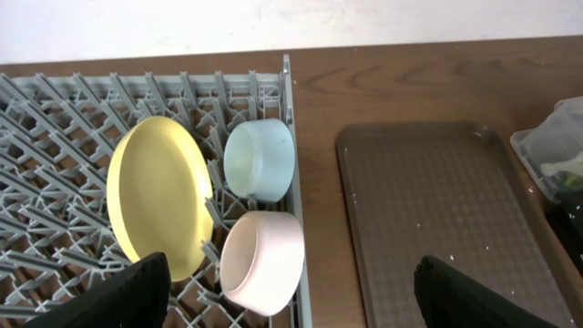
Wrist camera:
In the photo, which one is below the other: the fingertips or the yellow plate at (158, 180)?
The fingertips

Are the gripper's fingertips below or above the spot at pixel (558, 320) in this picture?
Above

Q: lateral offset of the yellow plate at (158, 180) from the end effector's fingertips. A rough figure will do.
16 centimetres to the left

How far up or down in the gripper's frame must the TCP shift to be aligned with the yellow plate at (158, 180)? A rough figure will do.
10 centimetres down

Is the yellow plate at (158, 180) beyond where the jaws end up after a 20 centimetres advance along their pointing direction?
Yes

